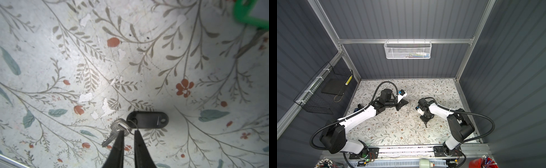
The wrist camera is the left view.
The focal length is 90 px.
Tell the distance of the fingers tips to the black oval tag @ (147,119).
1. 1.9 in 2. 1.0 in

2

